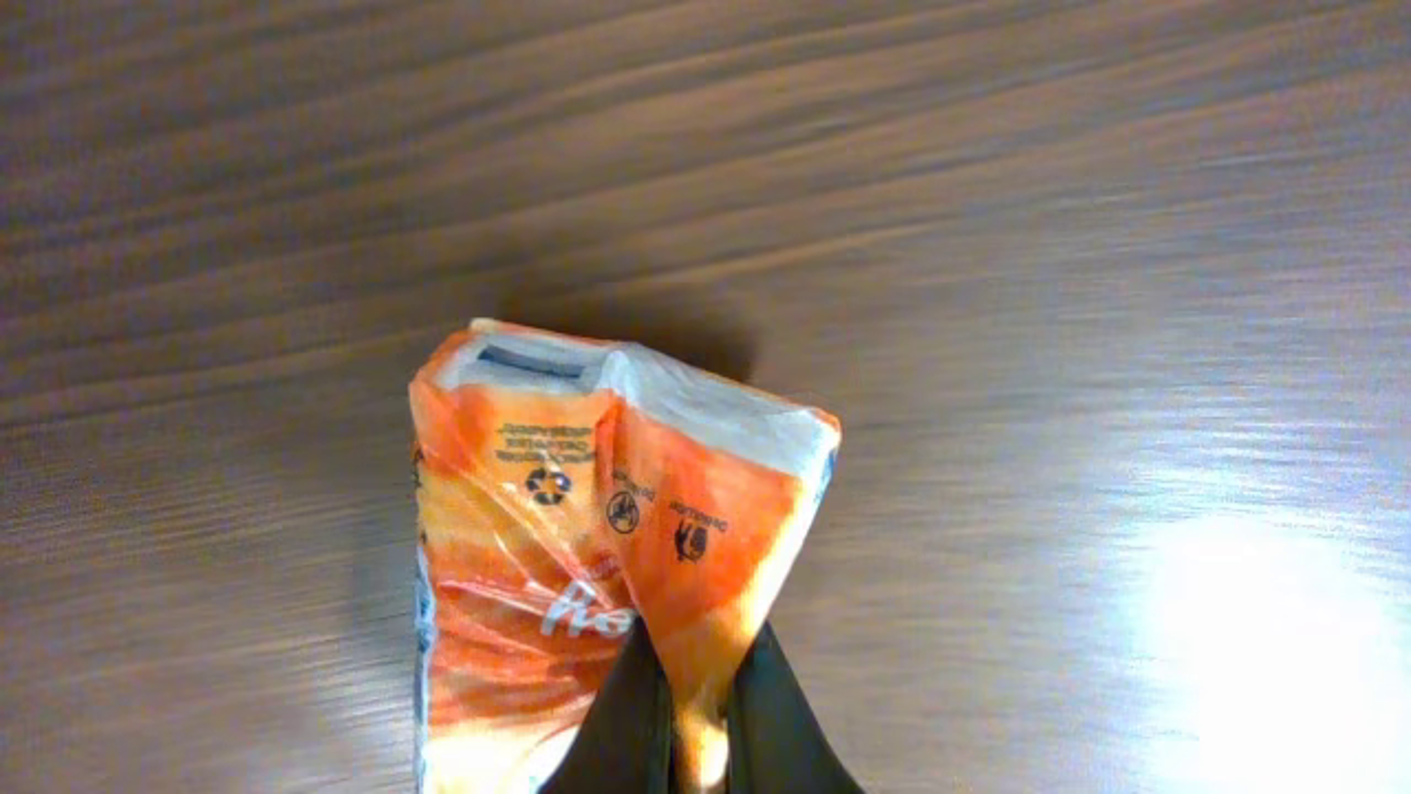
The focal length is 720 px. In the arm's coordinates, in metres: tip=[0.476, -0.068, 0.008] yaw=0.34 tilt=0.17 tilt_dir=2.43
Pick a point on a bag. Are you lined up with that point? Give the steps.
Bag: at (625, 475)
Spot straight below the gripper: (709, 583)
Offset right in the picture ≈ -0.008 m
Offset up in the picture ≈ 0.029 m
Picture right, in the arm's axes = (cos(yaw), sin(yaw)) = (cos(0.34), sin(0.34)) = (0.943, 0.333)
Picture up, in the arm's axes = (-sin(yaw), cos(yaw)) = (-0.333, 0.943)
Move = offset right × picture right + offset up × picture up = -0.008 × (0.943, 0.333) + 0.029 × (-0.333, 0.943) = (-0.017, 0.025) m
Goal = tip + move = (0.476, -0.068) + (-0.017, 0.025) = (0.459, -0.043) m
Distance to move = √((-0.017)² + 0.025²) = 0.030 m
Lined up (within 0.02 m)? 0.030 ≥ 0.02, so no
